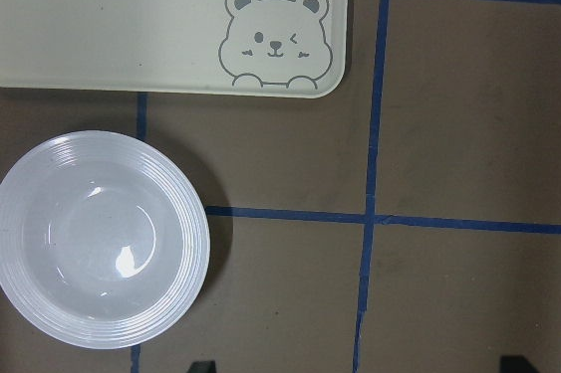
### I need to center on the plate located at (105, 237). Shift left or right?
The answer is left.

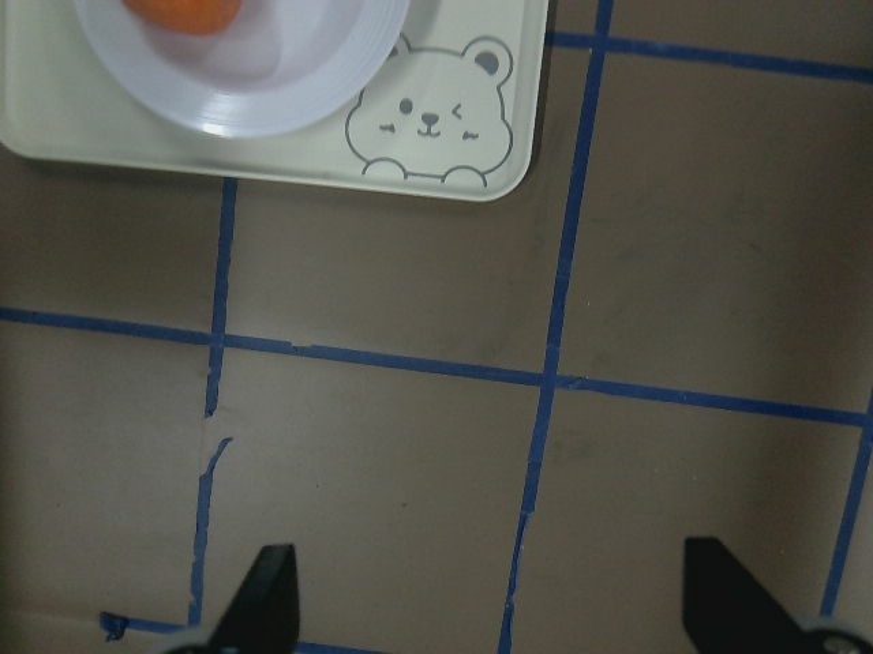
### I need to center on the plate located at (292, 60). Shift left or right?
The answer is left.

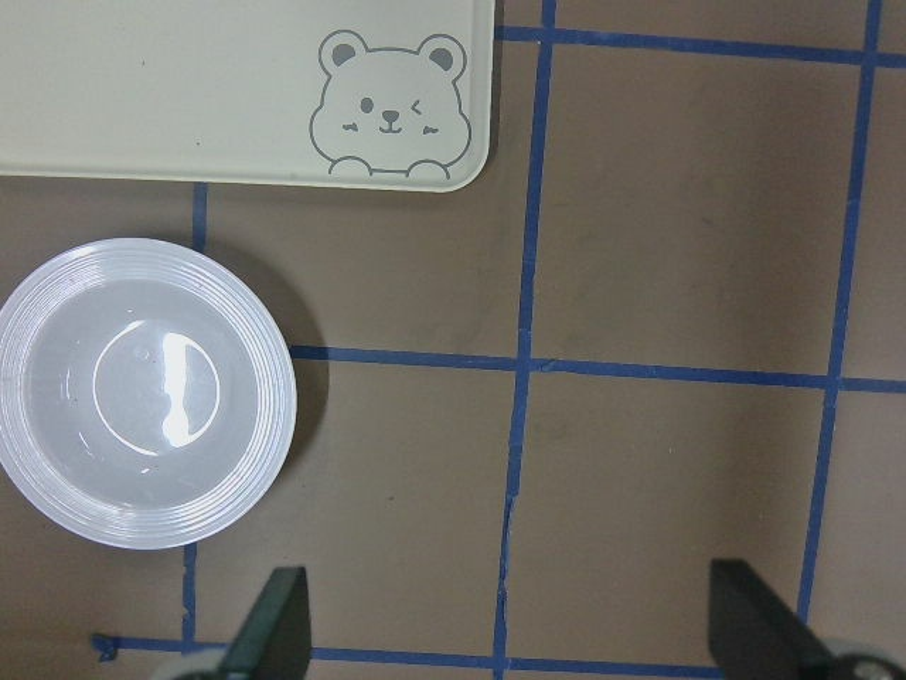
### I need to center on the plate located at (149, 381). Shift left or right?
The answer is left.

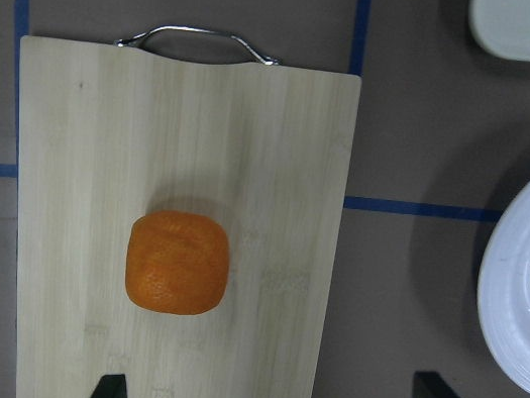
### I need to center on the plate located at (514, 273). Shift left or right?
The answer is right.

